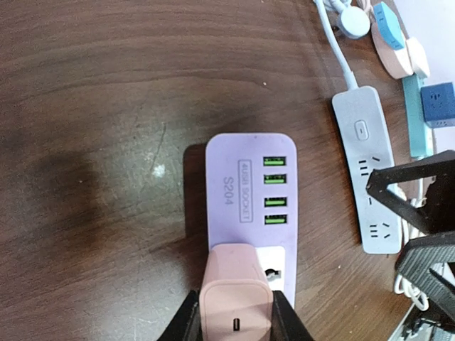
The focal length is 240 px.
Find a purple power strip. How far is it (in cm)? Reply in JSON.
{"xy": [239, 191], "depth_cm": 12.4}
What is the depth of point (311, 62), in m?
0.20
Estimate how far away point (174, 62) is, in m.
0.14
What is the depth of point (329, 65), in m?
0.22
